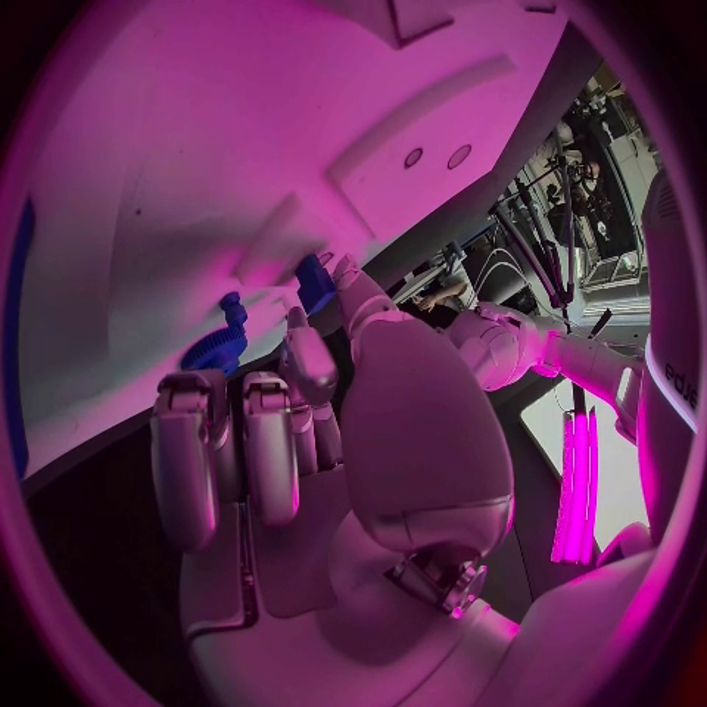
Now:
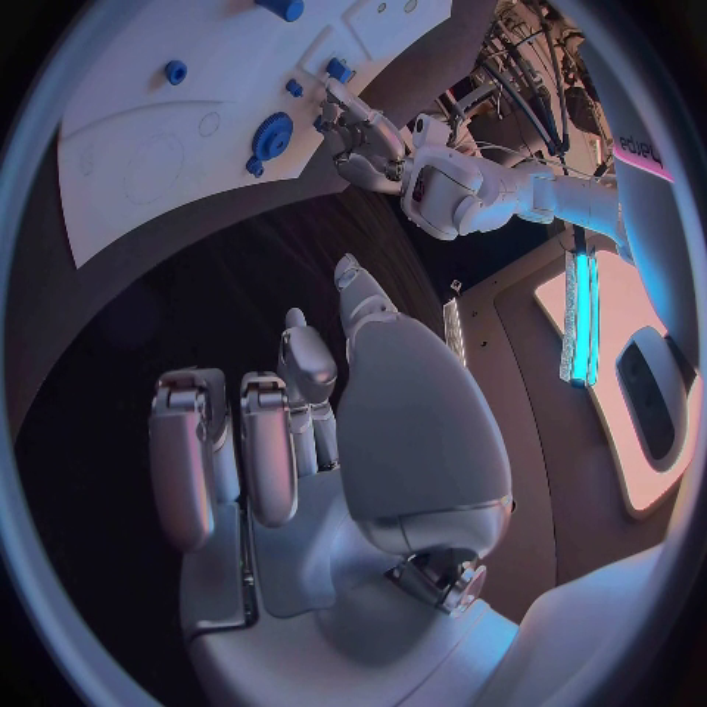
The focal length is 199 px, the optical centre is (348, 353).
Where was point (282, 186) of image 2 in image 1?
[248, 363]
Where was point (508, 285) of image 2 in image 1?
[493, 409]
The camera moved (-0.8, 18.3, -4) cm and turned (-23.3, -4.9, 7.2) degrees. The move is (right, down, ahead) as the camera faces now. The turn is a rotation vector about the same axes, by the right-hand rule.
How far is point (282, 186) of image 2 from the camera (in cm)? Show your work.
In image 1: (248, 363)
Lens distortion: too large to triangulate
Estimated depth ≈ 34.0 cm
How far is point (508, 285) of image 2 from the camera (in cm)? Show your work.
In image 1: (493, 409)
Lens distortion: too large to triangulate
Estimated depth ≈ 191.4 cm
